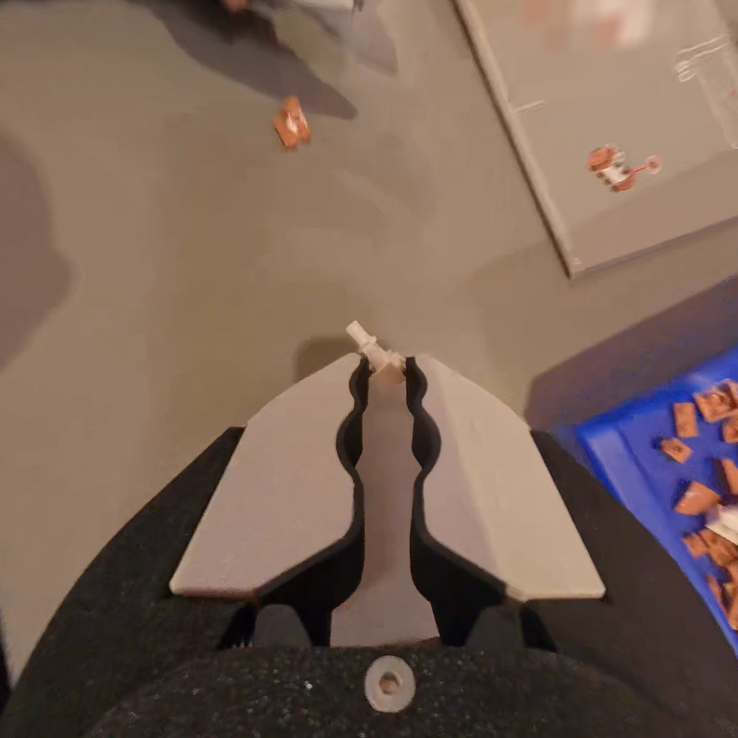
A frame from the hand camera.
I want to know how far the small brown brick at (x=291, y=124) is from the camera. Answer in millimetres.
234 millimetres

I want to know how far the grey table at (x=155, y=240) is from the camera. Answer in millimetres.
240 millimetres

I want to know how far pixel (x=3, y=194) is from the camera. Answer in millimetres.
252 millimetres

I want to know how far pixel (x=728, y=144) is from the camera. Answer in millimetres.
218 millimetres

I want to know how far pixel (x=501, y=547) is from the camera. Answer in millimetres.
67 millimetres

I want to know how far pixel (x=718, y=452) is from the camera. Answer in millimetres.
194 millimetres

